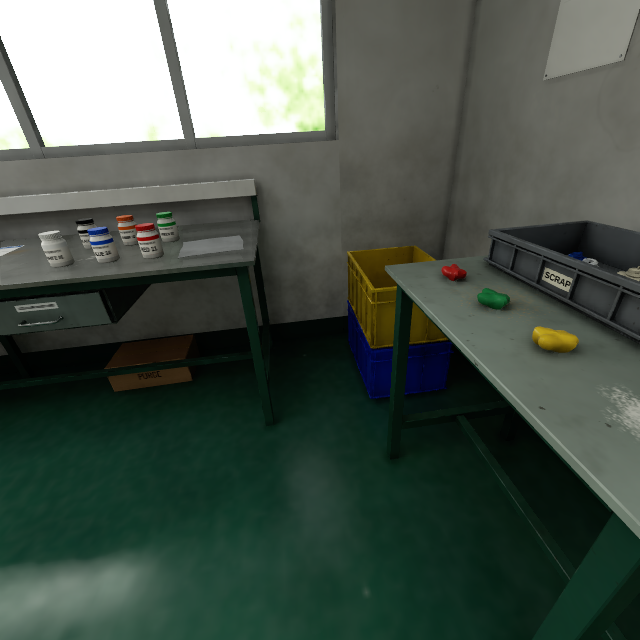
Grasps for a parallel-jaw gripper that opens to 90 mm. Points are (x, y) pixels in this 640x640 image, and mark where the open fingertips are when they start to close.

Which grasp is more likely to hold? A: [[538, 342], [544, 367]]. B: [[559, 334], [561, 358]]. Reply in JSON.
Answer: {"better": "B", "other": "finger_hits_object"}

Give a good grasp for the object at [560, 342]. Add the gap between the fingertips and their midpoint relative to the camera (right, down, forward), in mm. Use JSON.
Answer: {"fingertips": [[525, 340], [582, 351]], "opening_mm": 81, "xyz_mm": [398, 43, 548]}

